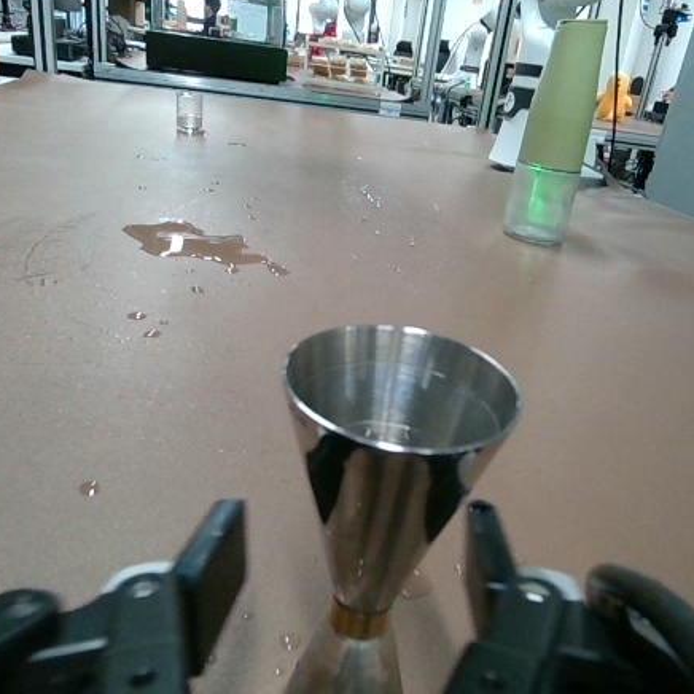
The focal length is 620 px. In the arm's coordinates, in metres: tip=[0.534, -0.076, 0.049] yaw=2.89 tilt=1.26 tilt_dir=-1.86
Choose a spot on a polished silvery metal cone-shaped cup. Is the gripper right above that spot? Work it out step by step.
Polished silvery metal cone-shaped cup: pixel (405, 411)
Going straight down, the gripper lands at: (354, 551)
Error right in the image ≈ 0.008 m
Error up in the image ≈ -0.006 m, after correcting for the viewing angle (in raw pixels, the point is above the landing spot)
Image right, in the arm's axes = (cos(yaw), sin(yaw)) = (cos(2.89), sin(2.89)) = (-0.969, 0.249)
Image up, in the arm's axes = (-sin(yaw), cos(yaw)) = (-0.249, -0.969)
Move = error right * image right + error up * image up = 0.008 * (-0.969, 0.249) + (-0.006) * (-0.249, -0.969) = (-0.006, 0.008) m
Goal = tip + move = (0.534, -0.076) + (-0.006, 0.008) = (0.528, -0.068) m
Length of the move = sqrt((-0.006)^2 + 0.008^2) = 0.010 m
Lined up (within 0.02 m)? 0.010 < 0.02, so yes
